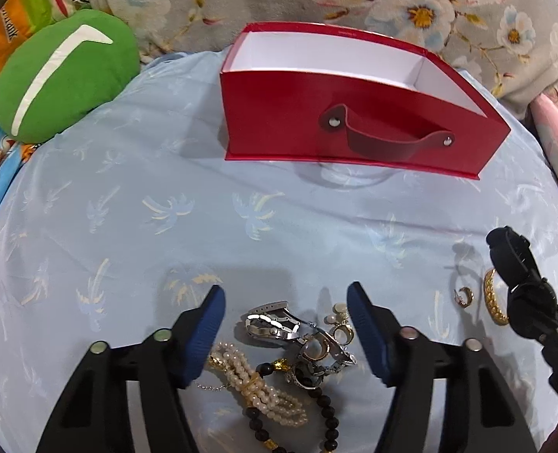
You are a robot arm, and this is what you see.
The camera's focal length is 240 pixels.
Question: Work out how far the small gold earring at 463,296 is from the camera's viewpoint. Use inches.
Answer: 5.9 in

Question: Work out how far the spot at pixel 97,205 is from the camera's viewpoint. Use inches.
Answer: 7.4 in

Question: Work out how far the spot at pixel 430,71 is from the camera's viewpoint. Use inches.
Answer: 11.7 in

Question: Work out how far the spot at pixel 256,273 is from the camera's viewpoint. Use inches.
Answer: 6.3 in

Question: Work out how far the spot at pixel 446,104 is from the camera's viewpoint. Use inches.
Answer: 6.2 in

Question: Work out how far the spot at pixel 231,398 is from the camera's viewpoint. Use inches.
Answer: 4.5 in

